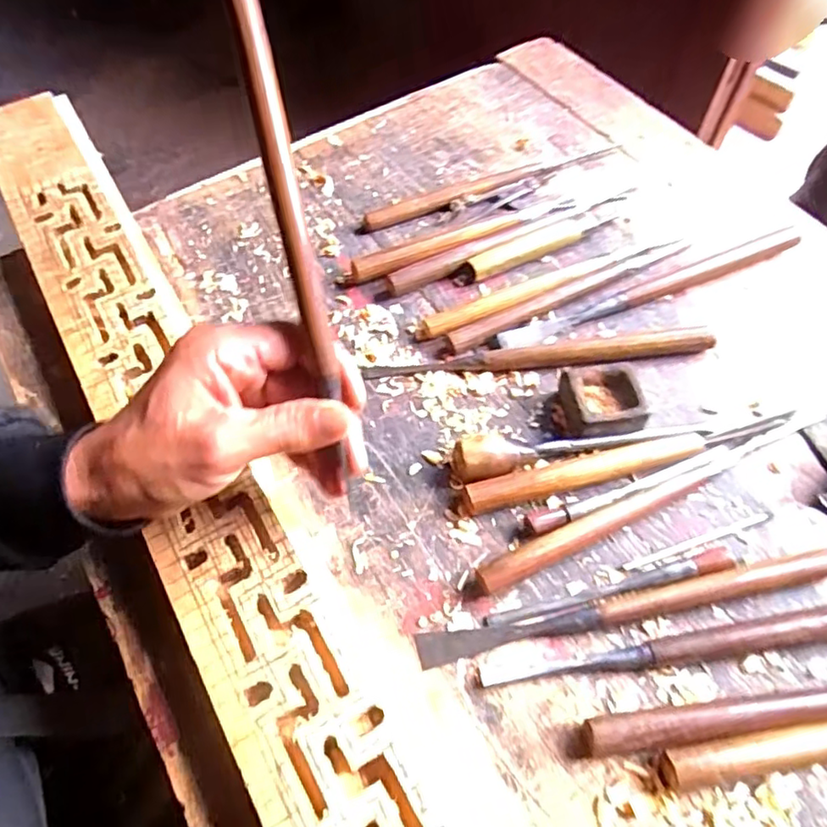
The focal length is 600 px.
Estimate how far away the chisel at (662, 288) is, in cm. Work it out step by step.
Edge pixels: (495, 341), (794, 228)
Real size ~ 24.3 cm
Size in pixels = sqrt((794 - 495)**2 + (341 - 228)**2) = 320 px
Distance = focal length * real size / size in pixels = 600 * 24.3 / 320 = 45.6 cm
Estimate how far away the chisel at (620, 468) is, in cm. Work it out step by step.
Edge pixels: (457, 502), (785, 421)
Real size ~ 21.8 cm
Size in pixels = sqrt((785 - 457)**2 + (502 - 421)**2) = 338 px
Distance = focal length * real size / size in pixels = 600 * 21.8 / 338 = 38.7 cm
